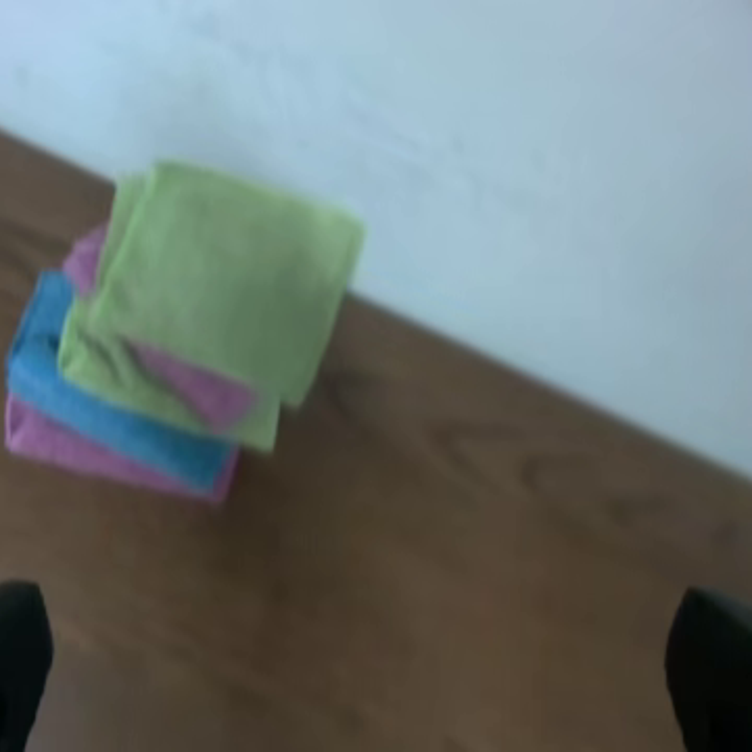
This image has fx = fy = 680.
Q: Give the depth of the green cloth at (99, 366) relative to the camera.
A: 16.2 in.
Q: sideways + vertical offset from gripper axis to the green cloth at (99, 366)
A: Left by 6.0 in / down by 4.1 in.
